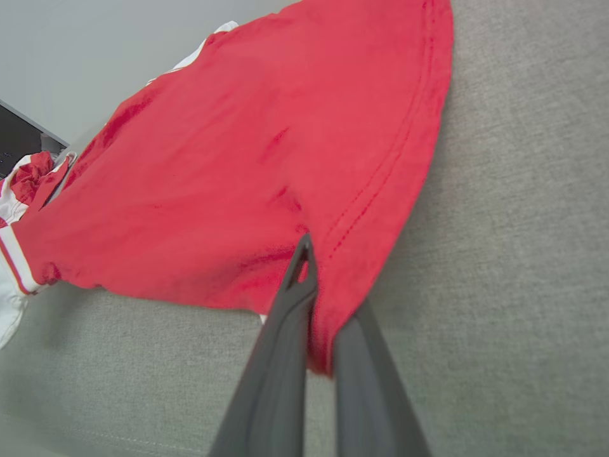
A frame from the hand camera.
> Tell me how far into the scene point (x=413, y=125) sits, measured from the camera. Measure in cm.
I'd say 15.2 cm.
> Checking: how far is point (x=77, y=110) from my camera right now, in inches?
Estimated at 37.3 in.
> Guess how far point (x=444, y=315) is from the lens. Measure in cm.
About 11.7 cm.
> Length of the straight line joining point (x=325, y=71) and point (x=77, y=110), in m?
Approximately 1.049 m.
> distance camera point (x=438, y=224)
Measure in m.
About 0.133 m.
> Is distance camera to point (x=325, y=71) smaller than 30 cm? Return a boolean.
true
